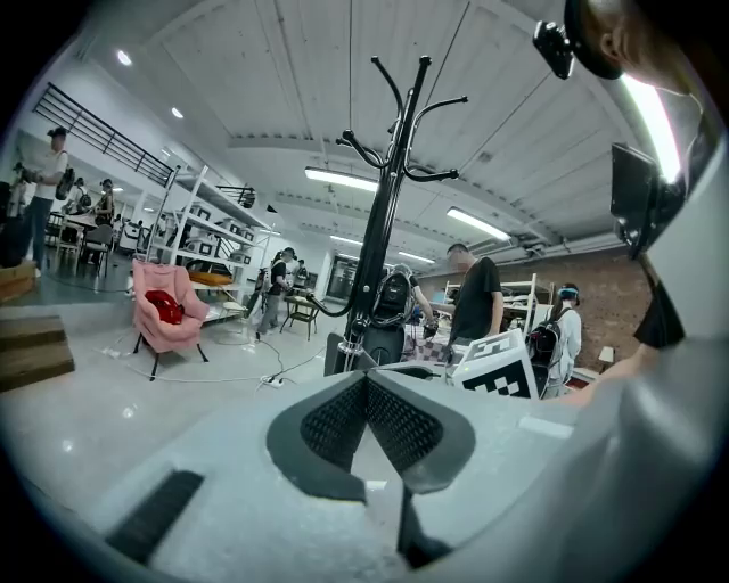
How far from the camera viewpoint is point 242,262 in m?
2.868

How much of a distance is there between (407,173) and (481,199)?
8.165ft

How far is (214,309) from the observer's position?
232.5cm

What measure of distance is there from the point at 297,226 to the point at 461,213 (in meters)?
4.120

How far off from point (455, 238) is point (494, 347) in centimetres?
448.9

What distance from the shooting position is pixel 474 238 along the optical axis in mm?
3556

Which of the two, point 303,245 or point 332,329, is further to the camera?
point 303,245

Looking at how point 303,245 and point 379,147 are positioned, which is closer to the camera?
point 379,147

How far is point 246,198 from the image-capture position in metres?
5.431

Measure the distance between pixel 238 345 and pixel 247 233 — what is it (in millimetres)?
1977

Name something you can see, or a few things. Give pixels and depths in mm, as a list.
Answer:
- rack (384,229): 339 mm

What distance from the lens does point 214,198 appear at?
174.9 centimetres

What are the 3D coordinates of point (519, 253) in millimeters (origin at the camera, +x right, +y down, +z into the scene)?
(3372, -740, 2958)

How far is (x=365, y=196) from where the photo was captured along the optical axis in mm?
3133

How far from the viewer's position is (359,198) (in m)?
3.250

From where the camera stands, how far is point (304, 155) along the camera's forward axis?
215.2 cm

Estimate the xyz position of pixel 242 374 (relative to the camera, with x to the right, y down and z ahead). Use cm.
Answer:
(-128.4, 90.8, 145.0)
